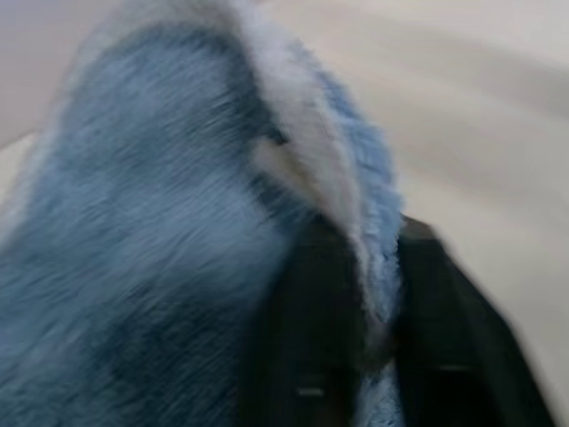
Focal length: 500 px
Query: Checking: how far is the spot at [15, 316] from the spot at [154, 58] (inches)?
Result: That's roughly 2.3 inches.
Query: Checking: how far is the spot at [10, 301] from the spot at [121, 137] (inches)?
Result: That's roughly 1.5 inches.
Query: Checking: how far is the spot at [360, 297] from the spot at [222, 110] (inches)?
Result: That's roughly 2.1 inches.
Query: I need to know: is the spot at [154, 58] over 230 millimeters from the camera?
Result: Nope
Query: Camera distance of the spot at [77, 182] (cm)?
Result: Close to 10.8 centimeters.
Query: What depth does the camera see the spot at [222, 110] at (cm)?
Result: The spot at [222, 110] sits about 10.2 centimeters away.
